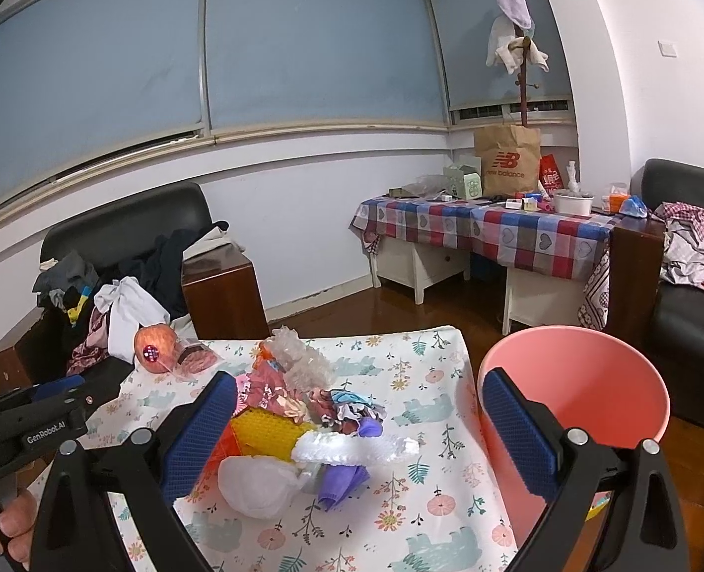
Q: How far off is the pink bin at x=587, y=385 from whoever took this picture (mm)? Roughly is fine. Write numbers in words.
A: Three hundred two millimetres
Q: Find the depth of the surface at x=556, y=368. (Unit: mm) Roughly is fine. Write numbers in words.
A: Three hundred twenty-seven millimetres
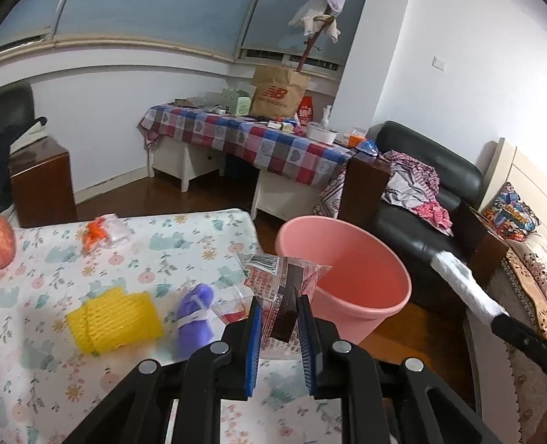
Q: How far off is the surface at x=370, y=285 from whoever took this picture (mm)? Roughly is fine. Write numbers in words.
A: Four hundred eight millimetres
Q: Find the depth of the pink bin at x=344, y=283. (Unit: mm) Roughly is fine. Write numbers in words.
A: Four hundred sixty-one millimetres
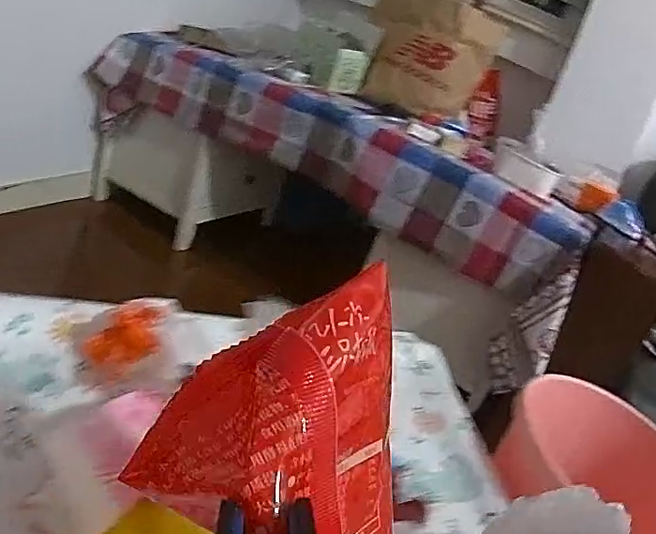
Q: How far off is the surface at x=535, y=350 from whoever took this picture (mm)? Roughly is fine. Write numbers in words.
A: One thousand sixty-four millimetres
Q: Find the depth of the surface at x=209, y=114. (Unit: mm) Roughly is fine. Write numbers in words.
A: One thousand three hundred ninety-two millimetres
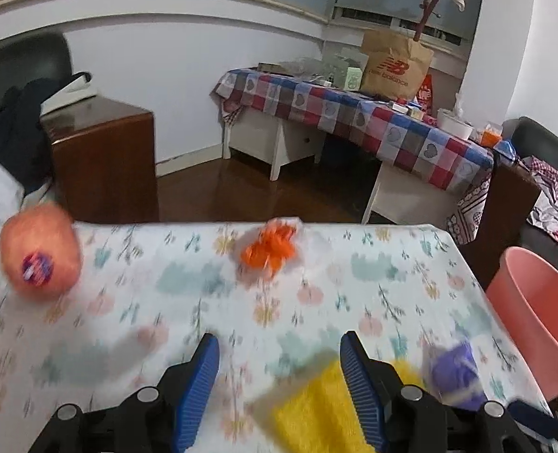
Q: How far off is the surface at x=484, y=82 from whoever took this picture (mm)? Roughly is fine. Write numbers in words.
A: One thousand ninety-two millimetres
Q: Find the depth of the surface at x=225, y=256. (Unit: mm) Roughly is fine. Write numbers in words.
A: Two hundred sixty millimetres
